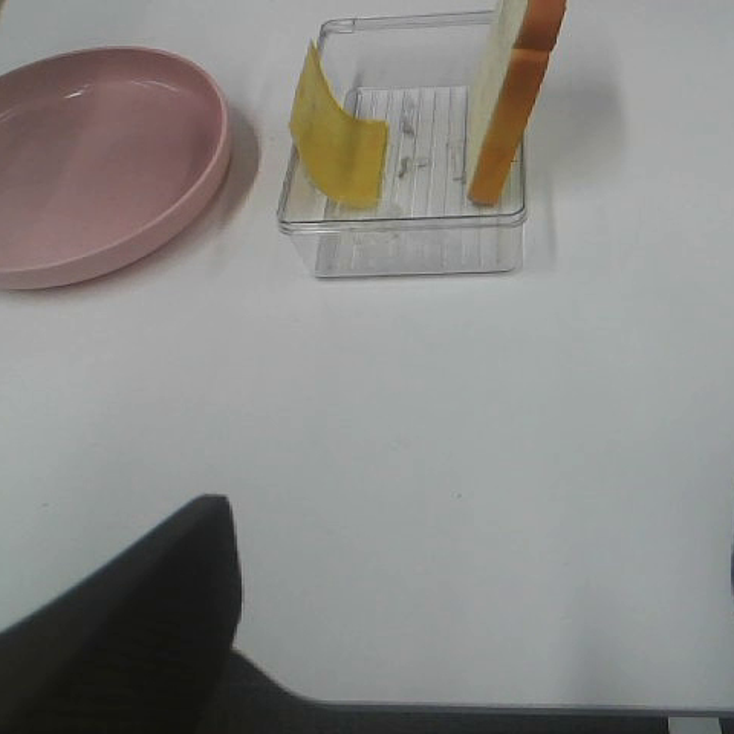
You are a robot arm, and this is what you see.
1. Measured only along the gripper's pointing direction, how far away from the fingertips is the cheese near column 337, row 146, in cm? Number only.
39.3
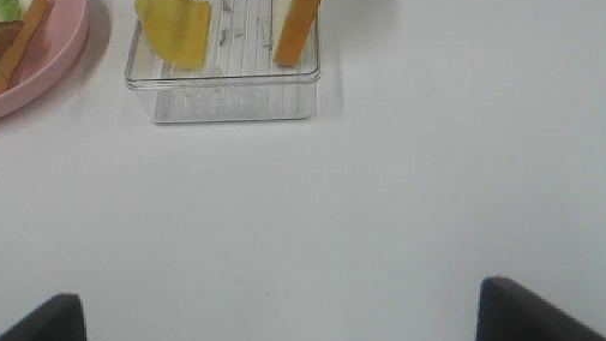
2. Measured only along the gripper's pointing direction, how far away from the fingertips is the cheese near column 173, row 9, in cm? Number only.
41.0
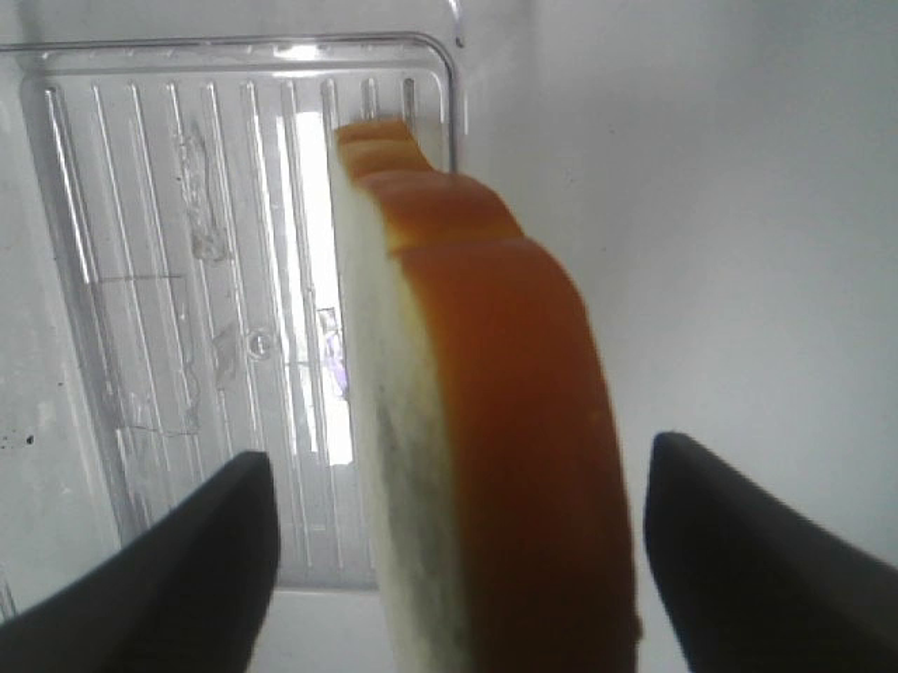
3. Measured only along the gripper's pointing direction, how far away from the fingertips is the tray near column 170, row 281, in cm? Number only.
10.5
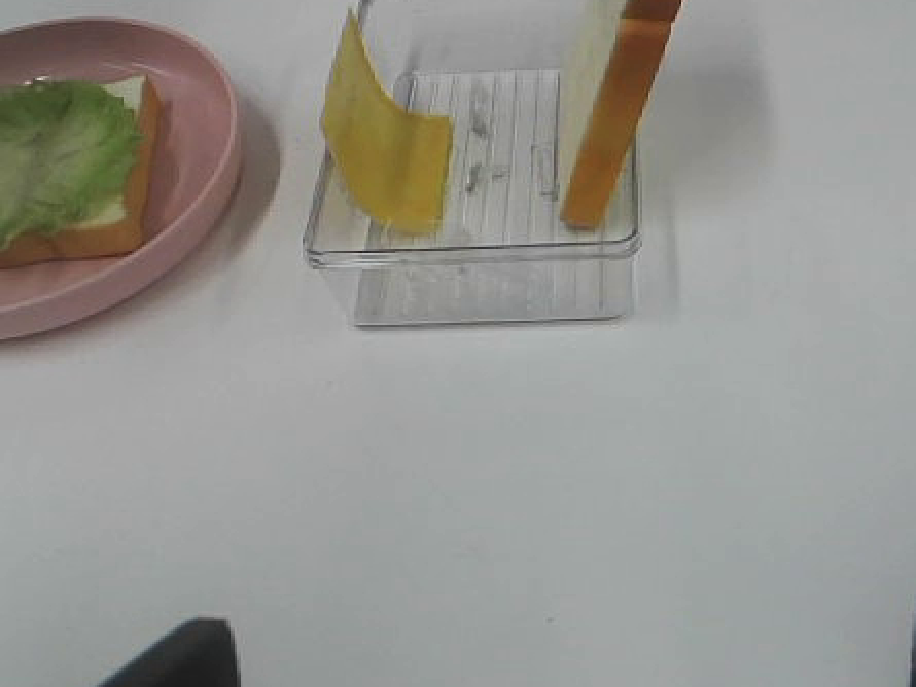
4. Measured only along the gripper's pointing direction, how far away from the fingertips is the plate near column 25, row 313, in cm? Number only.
32.4
